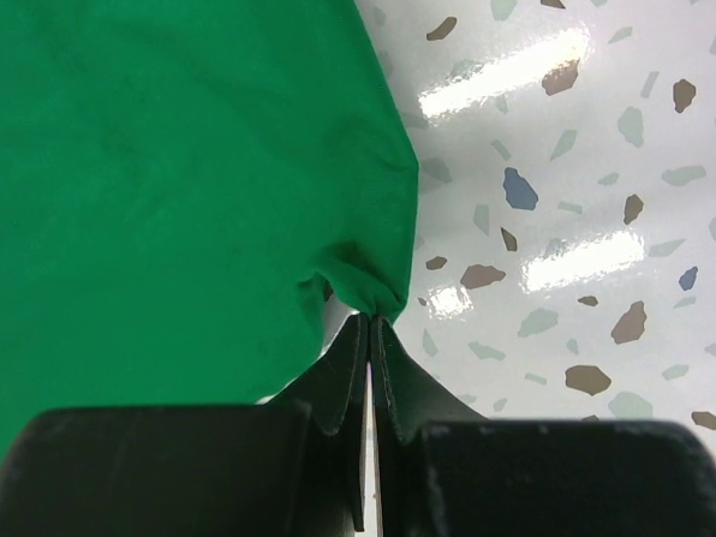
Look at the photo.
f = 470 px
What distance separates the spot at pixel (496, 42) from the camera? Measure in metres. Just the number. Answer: 0.199
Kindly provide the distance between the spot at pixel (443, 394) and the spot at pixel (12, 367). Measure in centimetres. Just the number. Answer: 32.4
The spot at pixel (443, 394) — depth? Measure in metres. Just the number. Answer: 0.084
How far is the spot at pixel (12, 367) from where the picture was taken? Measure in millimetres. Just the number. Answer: 304
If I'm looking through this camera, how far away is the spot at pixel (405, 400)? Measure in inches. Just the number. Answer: 3.2
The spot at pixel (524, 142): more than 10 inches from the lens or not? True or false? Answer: False.
